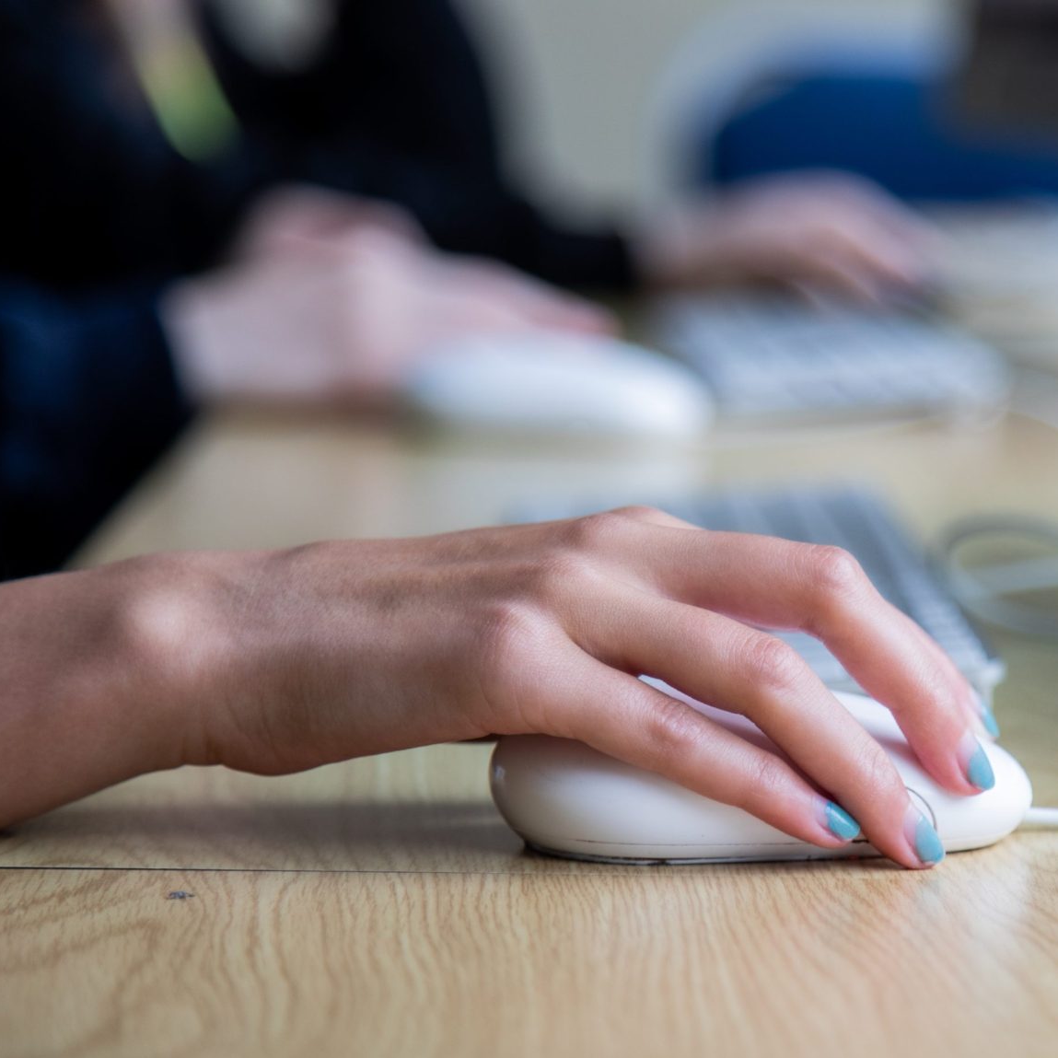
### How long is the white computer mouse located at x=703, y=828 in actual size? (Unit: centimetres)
around 11.1cm

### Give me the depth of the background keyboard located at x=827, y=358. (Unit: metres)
around 0.861m

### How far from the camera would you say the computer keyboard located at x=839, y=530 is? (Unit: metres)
around 0.635m

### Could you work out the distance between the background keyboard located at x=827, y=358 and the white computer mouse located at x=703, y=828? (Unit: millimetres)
around 394mm

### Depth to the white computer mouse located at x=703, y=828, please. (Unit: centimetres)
around 49.4cm

